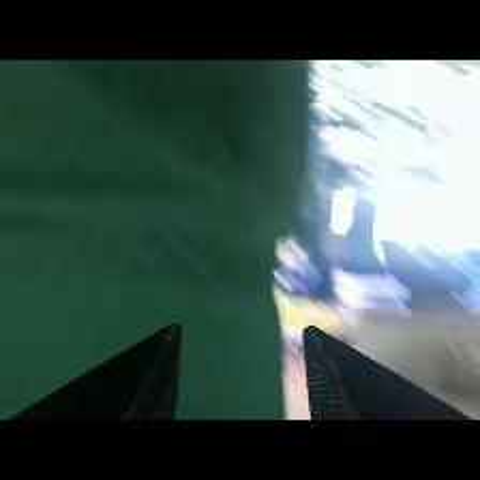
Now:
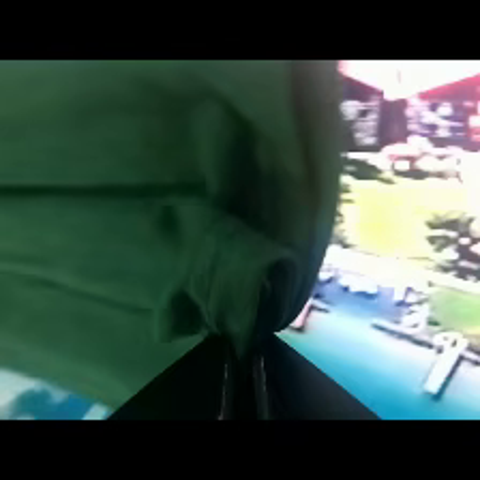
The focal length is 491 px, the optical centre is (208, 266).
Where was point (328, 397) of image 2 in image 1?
on the gripper
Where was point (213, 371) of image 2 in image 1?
on the gripper
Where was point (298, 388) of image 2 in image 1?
on the gripper
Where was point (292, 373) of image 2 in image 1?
on the gripper
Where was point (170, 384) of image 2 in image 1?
on the gripper
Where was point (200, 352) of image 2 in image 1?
on the gripper
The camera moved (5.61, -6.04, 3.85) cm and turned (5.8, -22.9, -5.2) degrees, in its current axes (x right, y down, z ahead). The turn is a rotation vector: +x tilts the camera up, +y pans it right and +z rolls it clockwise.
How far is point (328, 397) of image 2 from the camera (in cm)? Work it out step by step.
In image 1: it moves with the camera, so can't triangulate
Depth by eye ≈ 11.2 cm
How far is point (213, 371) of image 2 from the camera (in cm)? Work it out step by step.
In image 1: it moves with the camera, so can't triangulate
Depth by eye ≈ 12.4 cm
